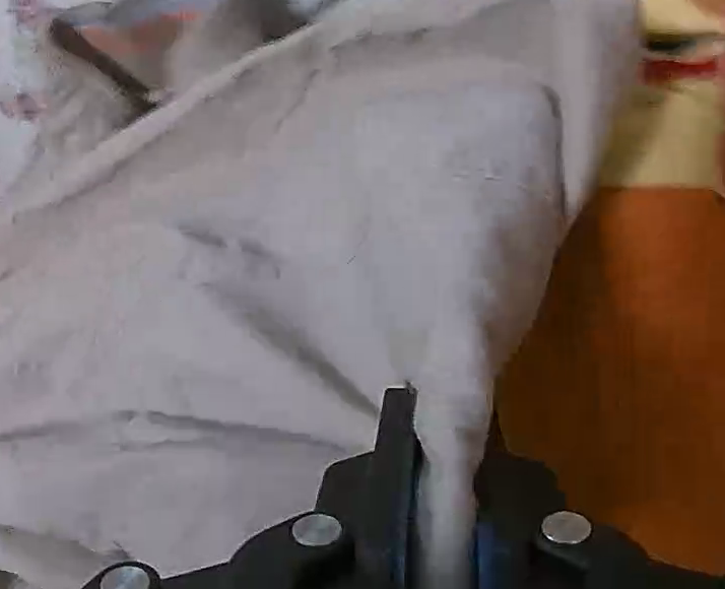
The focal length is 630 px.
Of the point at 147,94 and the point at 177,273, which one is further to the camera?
the point at 147,94

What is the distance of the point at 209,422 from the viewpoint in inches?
6.59

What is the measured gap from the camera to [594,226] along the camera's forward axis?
181mm

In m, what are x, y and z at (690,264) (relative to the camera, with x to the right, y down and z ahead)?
(0.092, -0.007, 0.158)

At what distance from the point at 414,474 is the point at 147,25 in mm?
254

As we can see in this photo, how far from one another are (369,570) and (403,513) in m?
0.01

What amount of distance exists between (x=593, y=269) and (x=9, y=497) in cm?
21.4

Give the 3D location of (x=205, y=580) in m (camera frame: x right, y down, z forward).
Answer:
(-0.022, 0.039, 0.077)

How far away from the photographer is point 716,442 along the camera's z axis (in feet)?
0.43

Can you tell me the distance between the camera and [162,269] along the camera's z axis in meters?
0.19

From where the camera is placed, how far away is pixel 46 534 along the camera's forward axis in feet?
0.60

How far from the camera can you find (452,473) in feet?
0.31

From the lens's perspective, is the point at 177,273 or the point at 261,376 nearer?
the point at 261,376

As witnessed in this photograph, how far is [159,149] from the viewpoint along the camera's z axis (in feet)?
0.73

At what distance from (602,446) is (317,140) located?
0.12 m

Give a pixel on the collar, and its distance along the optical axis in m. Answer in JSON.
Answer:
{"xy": [157, 27], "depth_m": 0.264}

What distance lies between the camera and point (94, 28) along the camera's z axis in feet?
0.90

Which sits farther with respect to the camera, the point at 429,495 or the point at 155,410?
the point at 155,410
